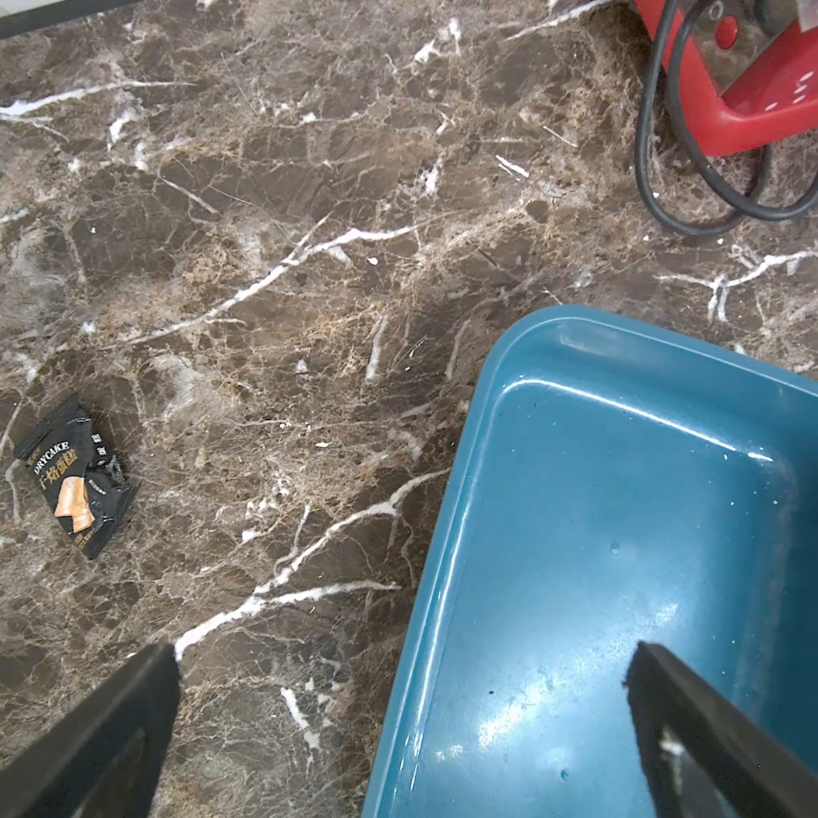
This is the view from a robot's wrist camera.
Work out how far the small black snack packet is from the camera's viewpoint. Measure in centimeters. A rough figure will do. The distance from the camera to the small black snack packet is 26 cm.
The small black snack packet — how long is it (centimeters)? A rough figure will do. Based on the photo, the length of the small black snack packet is estimated at 8 cm.
